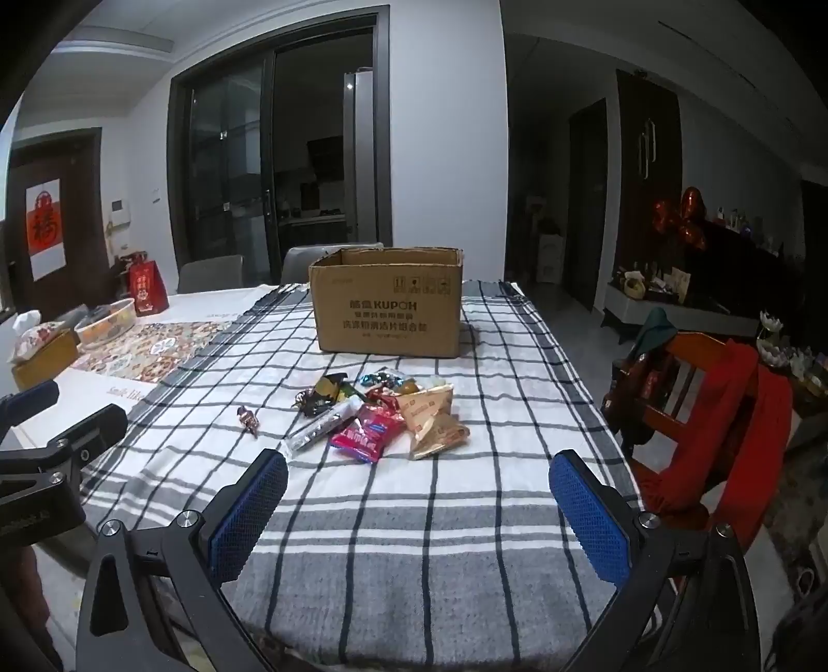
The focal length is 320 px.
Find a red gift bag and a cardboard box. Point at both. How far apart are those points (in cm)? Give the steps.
Red gift bag: pixel (148, 290), depth ≈ 77.4 cm
Cardboard box: pixel (392, 300), depth ≈ 46.3 cm
Difference across the image ≈ 88.8 cm
Depth difference = 77.4 - 46.3 = 31.1 cm
Total distance = √(difference across the image² + depth difference²) = √(88.8² + 31.1²) = 94.1 cm
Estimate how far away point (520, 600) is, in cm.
17.7
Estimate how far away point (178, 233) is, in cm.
163.2
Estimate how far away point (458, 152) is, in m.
1.339
